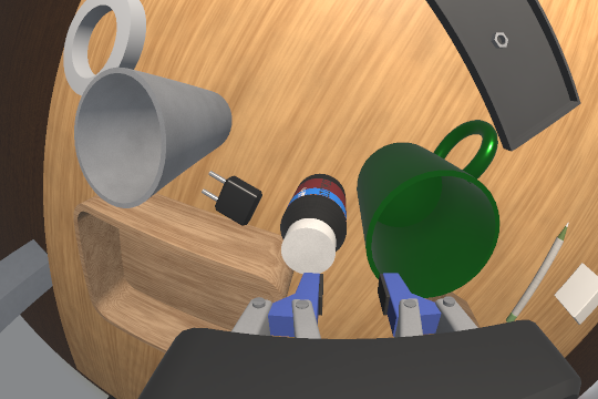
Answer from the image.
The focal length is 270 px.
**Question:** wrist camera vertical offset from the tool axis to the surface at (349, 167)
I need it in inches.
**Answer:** 1.2 inches up

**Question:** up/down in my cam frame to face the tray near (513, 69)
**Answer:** up

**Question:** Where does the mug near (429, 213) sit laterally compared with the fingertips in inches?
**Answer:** 3.0 inches right

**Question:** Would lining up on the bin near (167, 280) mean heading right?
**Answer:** no

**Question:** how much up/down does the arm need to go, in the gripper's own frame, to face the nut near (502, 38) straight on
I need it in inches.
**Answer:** 5.9 inches up

